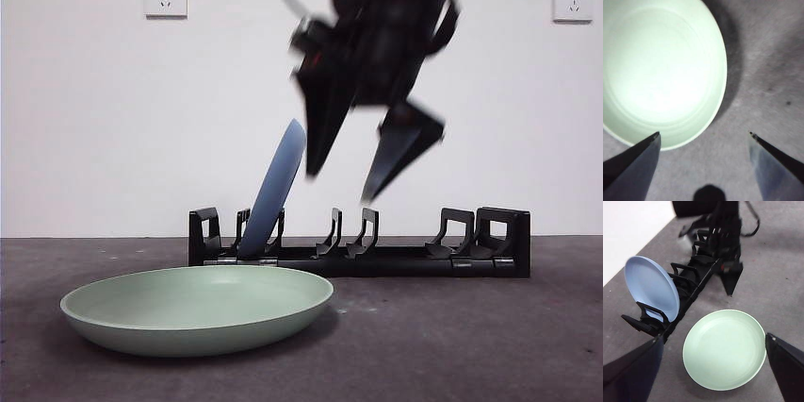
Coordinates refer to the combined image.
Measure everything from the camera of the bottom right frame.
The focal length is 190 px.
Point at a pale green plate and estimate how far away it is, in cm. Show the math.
Location: (724, 348)
Endpoints: (724, 309), (724, 390)
Size in the image = 390 - 309 = 81 px
Actual size ~ 19.8 cm
Depth = focal length * actual size / size in the image = 190 * 19.8 / 81 = 46.4 cm
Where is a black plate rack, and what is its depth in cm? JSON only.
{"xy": [692, 290], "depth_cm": 58.4}
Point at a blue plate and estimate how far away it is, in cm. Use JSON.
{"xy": [650, 286], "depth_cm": 53.6}
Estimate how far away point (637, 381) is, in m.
0.095
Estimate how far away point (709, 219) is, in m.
0.350
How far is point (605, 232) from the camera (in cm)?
71.6
